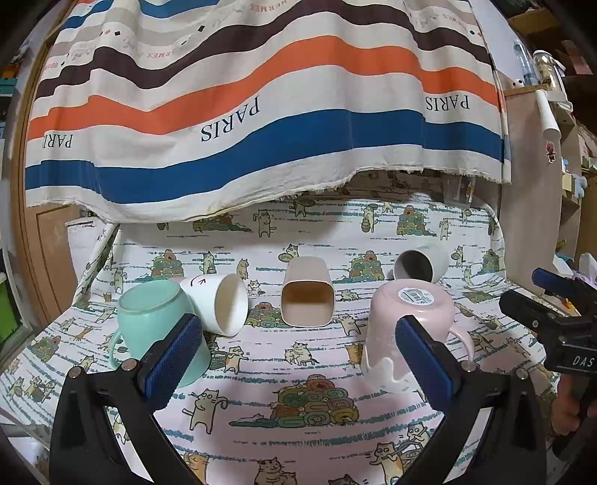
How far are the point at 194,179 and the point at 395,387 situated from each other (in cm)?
38.1

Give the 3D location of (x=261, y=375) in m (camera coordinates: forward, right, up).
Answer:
(0.205, -0.036, -0.127)

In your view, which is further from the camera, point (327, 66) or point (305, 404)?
point (327, 66)

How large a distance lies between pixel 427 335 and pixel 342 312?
0.804 ft

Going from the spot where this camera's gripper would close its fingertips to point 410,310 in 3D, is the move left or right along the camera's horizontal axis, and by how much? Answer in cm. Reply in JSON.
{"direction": "right", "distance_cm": 9.0}

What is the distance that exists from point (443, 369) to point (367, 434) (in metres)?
0.129

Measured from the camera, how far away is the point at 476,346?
208mm

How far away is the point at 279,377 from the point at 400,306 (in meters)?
0.135

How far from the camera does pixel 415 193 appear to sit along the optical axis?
51.2 centimetres

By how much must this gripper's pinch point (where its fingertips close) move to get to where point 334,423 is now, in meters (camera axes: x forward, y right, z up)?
(0.018, 0.032, -0.110)

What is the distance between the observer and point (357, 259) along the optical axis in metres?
0.435

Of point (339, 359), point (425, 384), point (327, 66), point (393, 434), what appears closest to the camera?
point (425, 384)

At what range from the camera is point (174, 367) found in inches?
2.99

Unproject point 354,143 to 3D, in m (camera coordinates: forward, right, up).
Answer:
(0.348, 0.096, 0.178)

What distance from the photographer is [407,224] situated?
42.6 cm

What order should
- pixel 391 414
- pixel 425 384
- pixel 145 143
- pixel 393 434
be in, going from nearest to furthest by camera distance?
pixel 425 384
pixel 393 434
pixel 391 414
pixel 145 143

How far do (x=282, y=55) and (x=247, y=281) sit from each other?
1.278 feet

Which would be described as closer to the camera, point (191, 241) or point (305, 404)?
point (305, 404)

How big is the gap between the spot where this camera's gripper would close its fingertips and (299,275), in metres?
0.159

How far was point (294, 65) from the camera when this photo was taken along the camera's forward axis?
0.841ft

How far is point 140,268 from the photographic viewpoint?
0.381m

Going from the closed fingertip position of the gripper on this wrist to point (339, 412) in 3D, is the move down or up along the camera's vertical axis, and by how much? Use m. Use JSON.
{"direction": "down", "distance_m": 0.107}

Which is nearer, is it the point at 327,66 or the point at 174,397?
the point at 174,397

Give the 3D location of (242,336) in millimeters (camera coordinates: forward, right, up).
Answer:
(265, -68, -108)

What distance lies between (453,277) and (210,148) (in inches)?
22.07

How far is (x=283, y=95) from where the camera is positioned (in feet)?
0.880

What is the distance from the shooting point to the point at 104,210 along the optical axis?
0.311 metres
